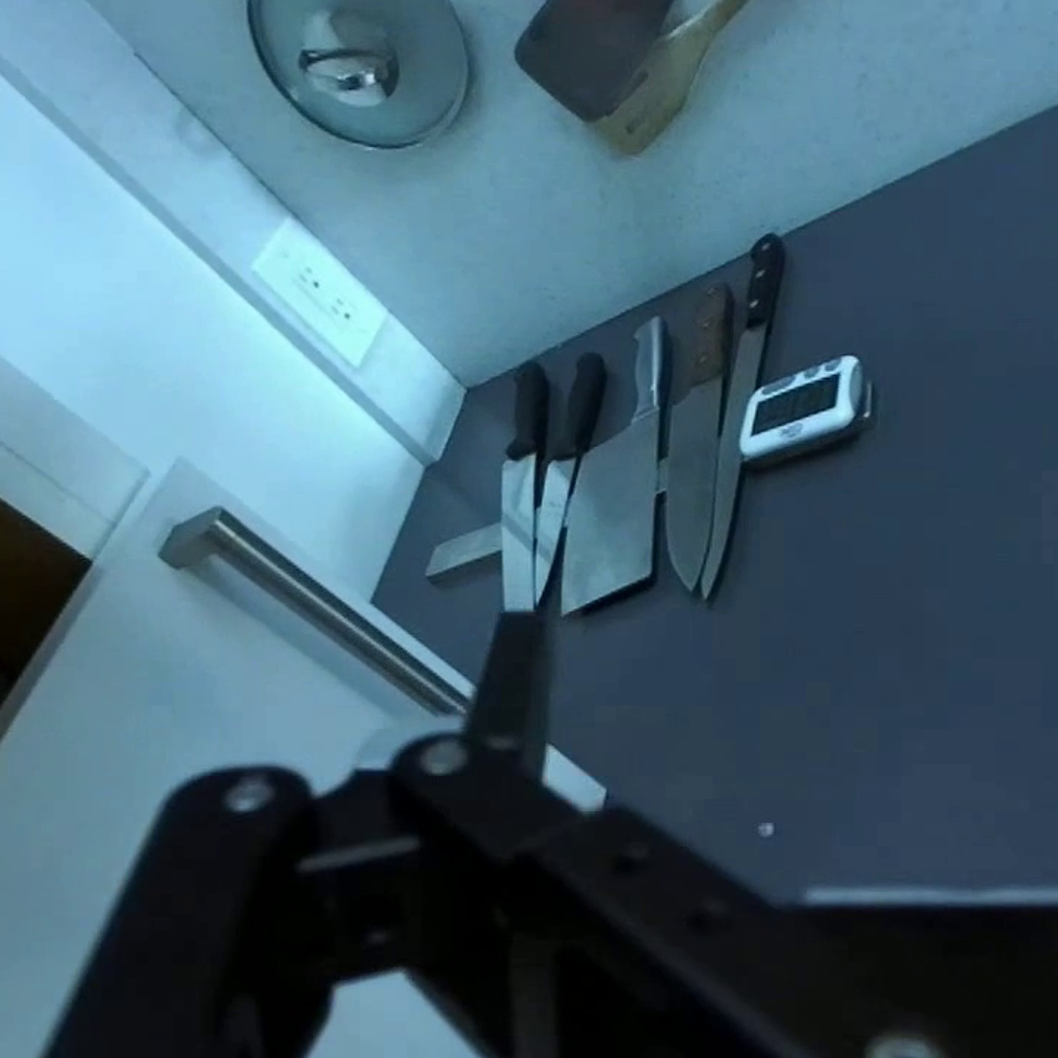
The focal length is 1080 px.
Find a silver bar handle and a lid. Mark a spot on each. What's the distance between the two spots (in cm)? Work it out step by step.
Silver bar handle: pixel (210, 534), depth ≈ 41.5 cm
Lid: pixel (360, 56), depth ≈ 80.5 cm
Difference across the image ≈ 35.9 cm
Depth difference = 80.5 − 41.5 = 39.0 cm
Total distance = √(difference across the image² + depth difference²) = √(35.9² + 39.0²) = 53.0 cm
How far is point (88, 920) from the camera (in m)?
0.362
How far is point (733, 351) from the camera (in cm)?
80.2
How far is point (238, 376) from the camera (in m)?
0.882
